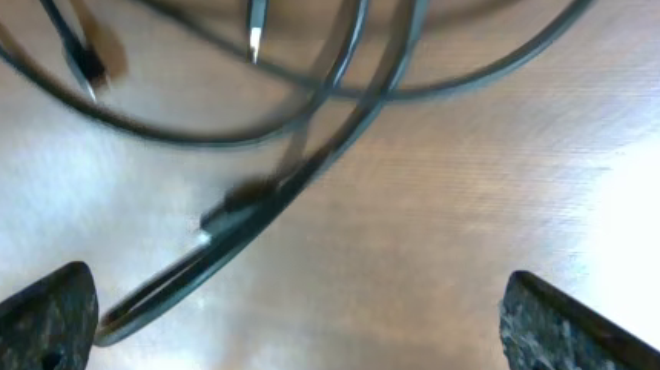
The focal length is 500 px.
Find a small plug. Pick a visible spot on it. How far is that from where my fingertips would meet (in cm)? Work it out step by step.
Where the fingertips would meet: at (301, 300), depth ≈ 9.5 cm
Small plug: at (83, 59), depth ≈ 25.8 cm
Ahead = object depth - fingertip depth = 25.8 - 9.5 = 16.3 cm
Right of the fingertips ≈ -11.3 cm
Down from the fingertips ≈ -6.5 cm
Straight-line distance = √(ahead² + right² + down²) = √(16.3² + (-11.3)² + (-6.5)²) = 20.9 cm
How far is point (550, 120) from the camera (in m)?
0.198
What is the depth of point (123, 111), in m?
0.268
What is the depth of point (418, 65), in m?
0.207
